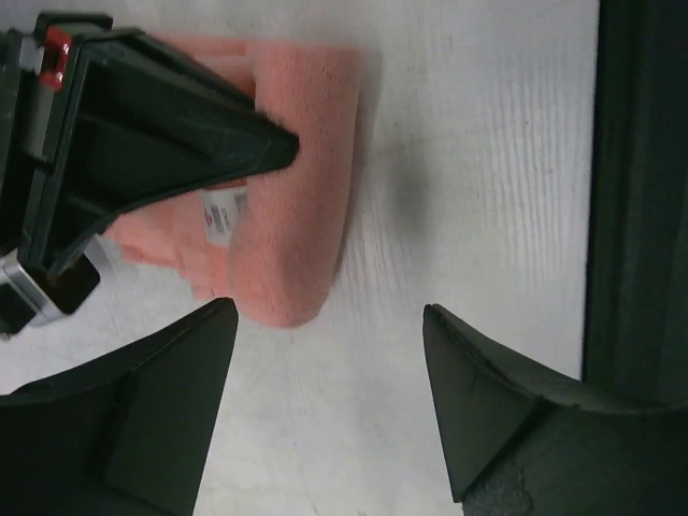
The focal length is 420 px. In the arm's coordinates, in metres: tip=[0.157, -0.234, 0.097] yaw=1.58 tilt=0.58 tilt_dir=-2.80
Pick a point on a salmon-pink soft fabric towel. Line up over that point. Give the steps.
Salmon-pink soft fabric towel: at (275, 263)
Where the gripper would land: (369, 242)
Error right in the image ~ -0.033 m
Error up in the image ~ 0.004 m
Image right, in the arm's axes = (cos(yaw), sin(yaw)) = (cos(1.58), sin(1.58)) = (-0.009, 1.000)
Image up, in the arm's axes = (-sin(yaw), cos(yaw)) = (-1.000, -0.009)
Move = error right * image right + error up * image up = -0.033 * (-0.009, 1.000) + 0.004 * (-1.000, -0.009) = (-0.004, -0.033) m
Goal = tip + move = (0.157, -0.234) + (-0.004, -0.033) = (0.153, -0.267) m
Distance to move = sqrt((-0.004)**2 + (-0.033)**2) = 0.033 m
Lined up already (within 0.02 m)? 0.033 >= 0.02, so no
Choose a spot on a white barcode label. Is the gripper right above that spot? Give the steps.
White barcode label: at (223, 204)
Where the gripper would land: (369, 242)
Error right in the image ~ -0.071 m
Error up in the image ~ 0.023 m
Image right, in the arm's axes = (cos(yaw), sin(yaw)) = (cos(1.58), sin(1.58)) = (-0.009, 1.000)
Image up, in the arm's axes = (-sin(yaw), cos(yaw)) = (-1.000, -0.009)
Move = error right * image right + error up * image up = -0.071 * (-0.009, 1.000) + 0.023 * (-1.000, -0.009) = (-0.022, -0.071) m
Goal = tip + move = (0.157, -0.234) + (-0.022, -0.071) = (0.135, -0.305) m
Distance to move = sqrt((-0.022)**2 + (-0.071)**2) = 0.074 m
Lined up (within 0.02 m)? 0.074 >= 0.02, so no
